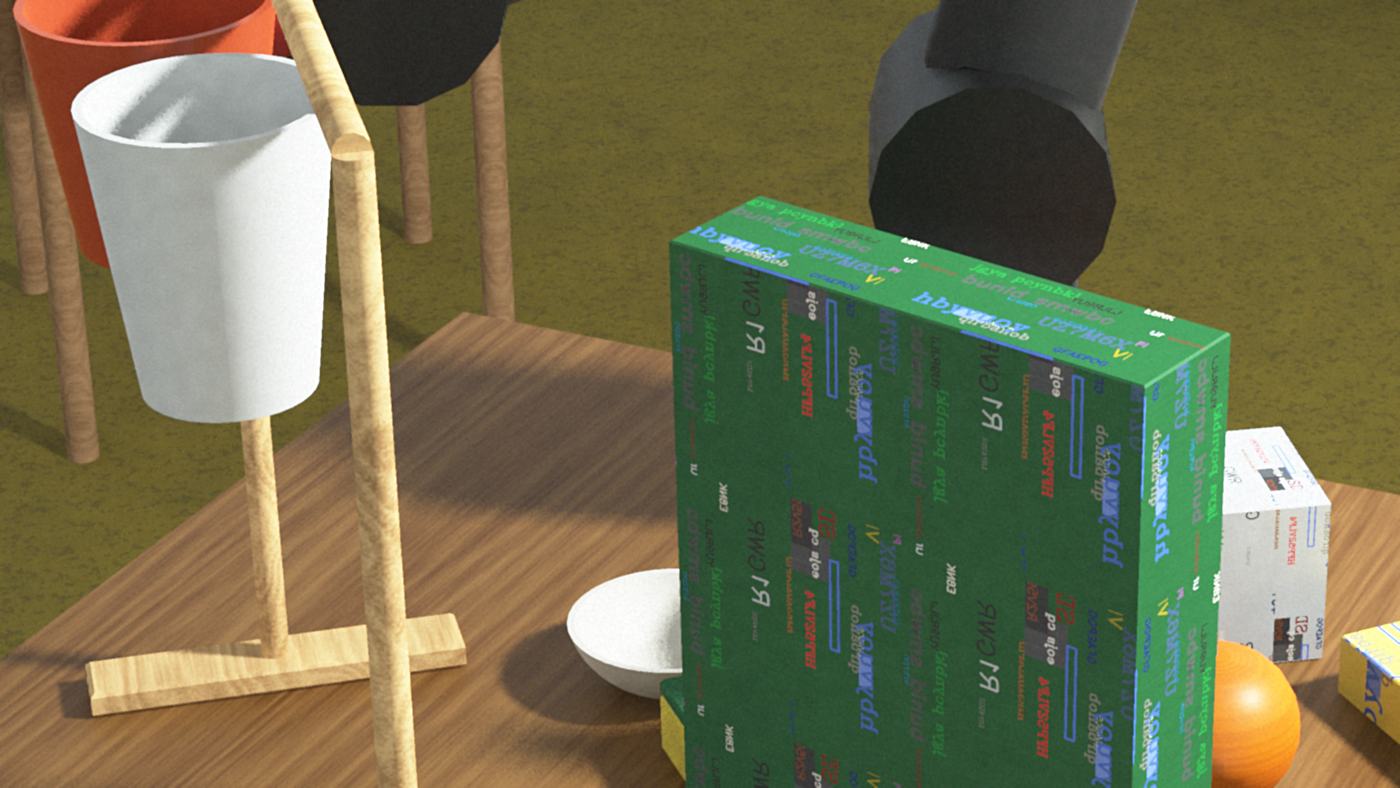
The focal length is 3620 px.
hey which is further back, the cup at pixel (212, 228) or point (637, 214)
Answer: point (637, 214)
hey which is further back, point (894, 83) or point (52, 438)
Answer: point (52, 438)
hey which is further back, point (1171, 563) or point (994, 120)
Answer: point (994, 120)
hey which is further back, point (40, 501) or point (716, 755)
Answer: point (40, 501)
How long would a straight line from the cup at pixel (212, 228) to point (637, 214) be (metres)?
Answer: 2.57
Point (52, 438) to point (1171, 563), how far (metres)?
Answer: 2.14
